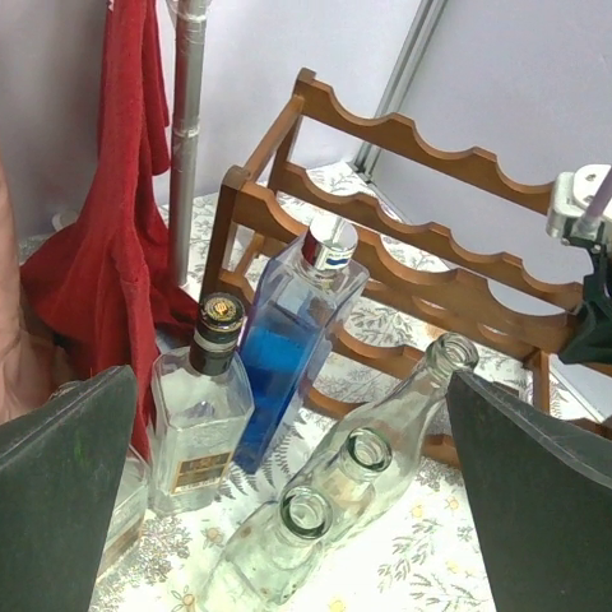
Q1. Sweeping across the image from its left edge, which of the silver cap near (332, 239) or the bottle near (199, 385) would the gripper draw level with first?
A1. the bottle

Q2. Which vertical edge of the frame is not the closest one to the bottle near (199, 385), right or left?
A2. right

